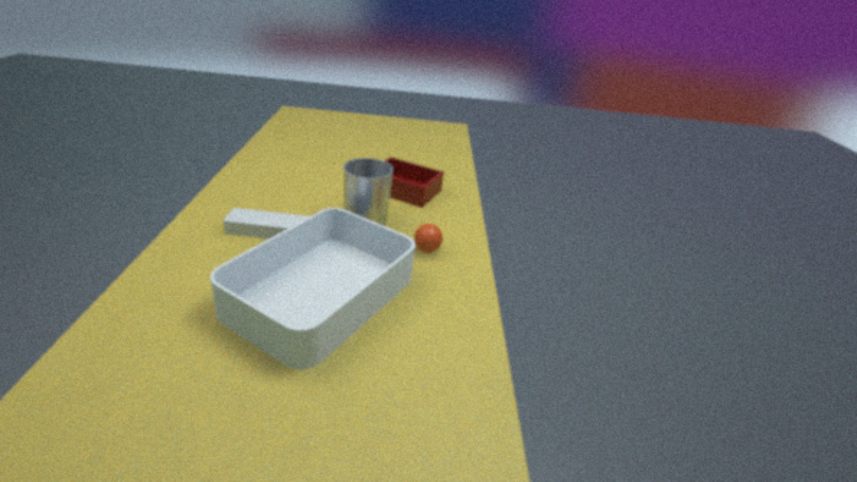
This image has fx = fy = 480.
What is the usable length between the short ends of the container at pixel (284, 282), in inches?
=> 11 inches
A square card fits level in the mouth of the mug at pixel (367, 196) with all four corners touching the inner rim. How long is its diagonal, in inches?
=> 4 inches
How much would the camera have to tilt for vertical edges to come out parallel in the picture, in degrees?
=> 32°
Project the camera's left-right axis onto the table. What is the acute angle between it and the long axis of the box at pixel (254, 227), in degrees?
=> 2°
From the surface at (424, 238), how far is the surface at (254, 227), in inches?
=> 13 inches
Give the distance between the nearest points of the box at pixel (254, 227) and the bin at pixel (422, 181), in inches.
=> 8 inches
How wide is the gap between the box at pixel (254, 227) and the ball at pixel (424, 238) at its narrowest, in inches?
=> 8 inches
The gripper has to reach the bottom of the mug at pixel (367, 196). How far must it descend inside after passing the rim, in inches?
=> 5 inches
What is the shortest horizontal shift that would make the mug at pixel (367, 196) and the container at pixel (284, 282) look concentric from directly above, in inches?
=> 10 inches
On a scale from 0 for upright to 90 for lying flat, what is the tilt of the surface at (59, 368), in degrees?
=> 90°
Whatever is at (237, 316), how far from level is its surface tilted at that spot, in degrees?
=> 90°
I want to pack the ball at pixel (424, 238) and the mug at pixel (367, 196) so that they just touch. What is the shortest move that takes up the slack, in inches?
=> 3 inches
